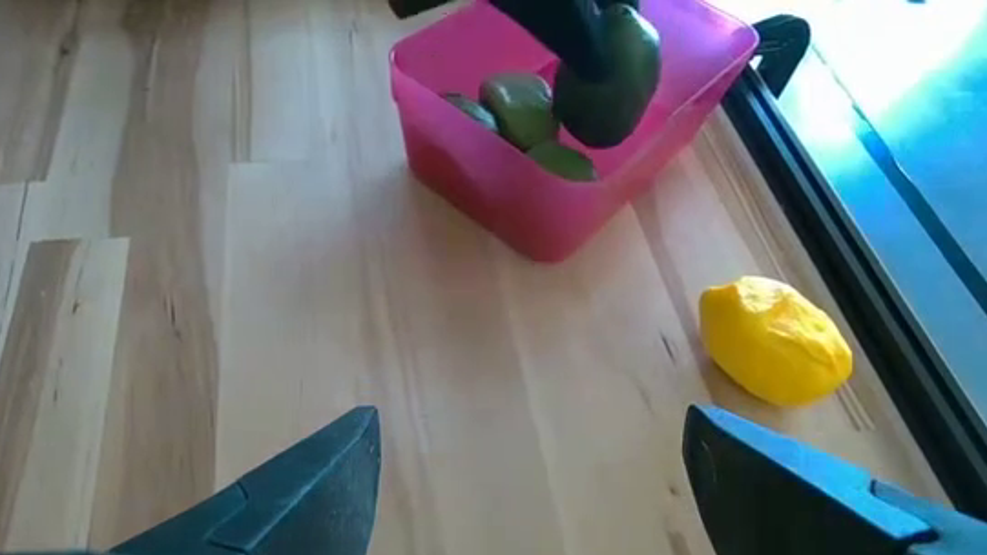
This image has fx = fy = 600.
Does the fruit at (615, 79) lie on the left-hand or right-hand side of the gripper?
Right.
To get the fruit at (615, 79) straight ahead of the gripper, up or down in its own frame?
Up.
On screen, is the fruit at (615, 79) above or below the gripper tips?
Above.
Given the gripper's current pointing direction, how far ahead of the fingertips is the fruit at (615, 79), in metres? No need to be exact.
About 0.21 m.
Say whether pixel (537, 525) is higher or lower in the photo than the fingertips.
Lower.
